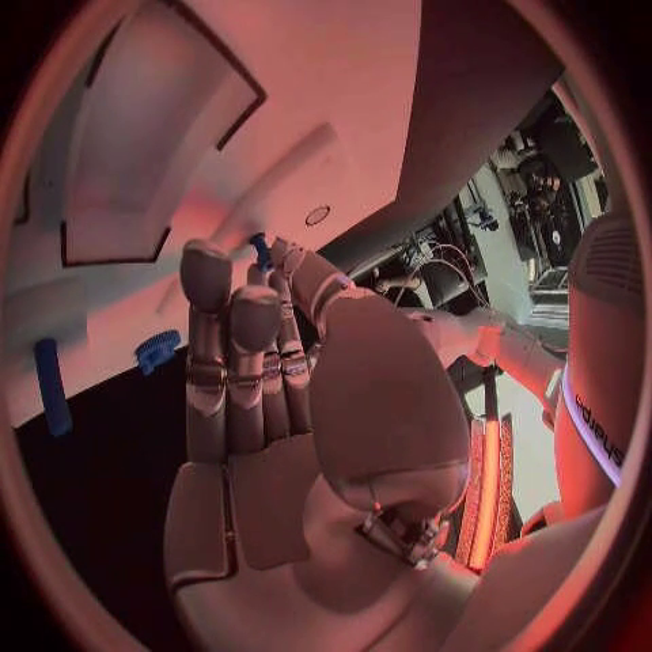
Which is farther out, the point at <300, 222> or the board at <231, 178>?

point at <300, 222>

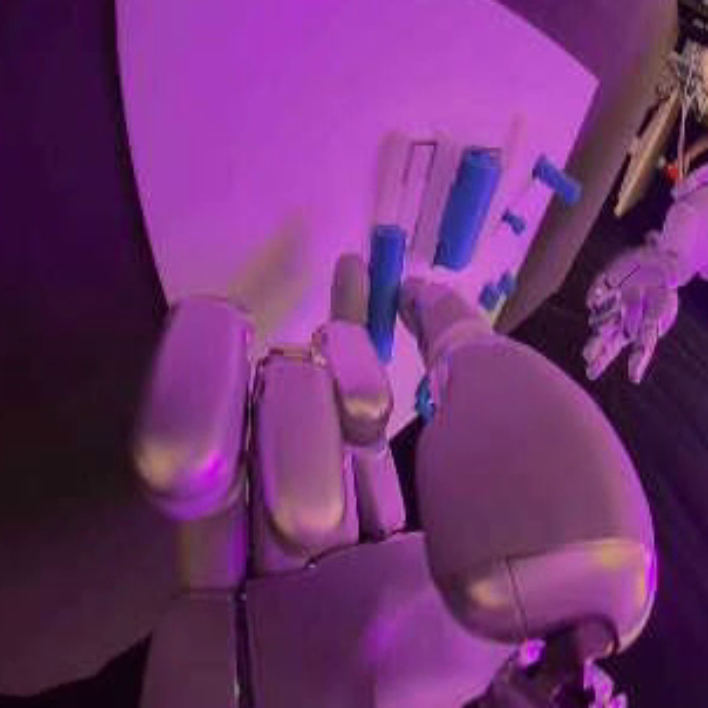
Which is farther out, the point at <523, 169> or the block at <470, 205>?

point at <523, 169>

